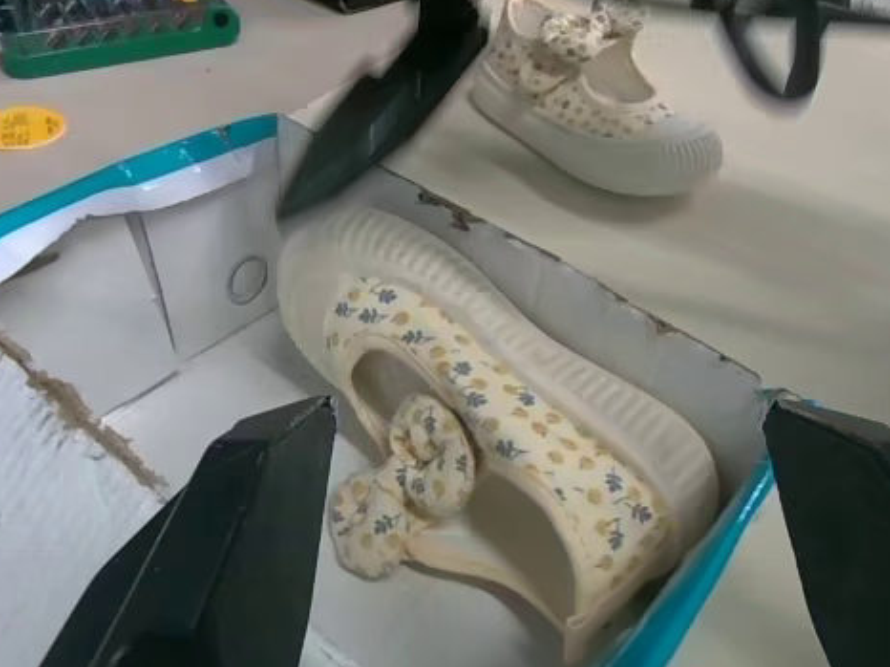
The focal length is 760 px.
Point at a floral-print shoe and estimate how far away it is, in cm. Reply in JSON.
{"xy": [535, 478], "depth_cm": 21.2}
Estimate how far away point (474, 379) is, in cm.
22.8
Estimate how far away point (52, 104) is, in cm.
42.1
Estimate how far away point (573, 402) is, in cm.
22.8
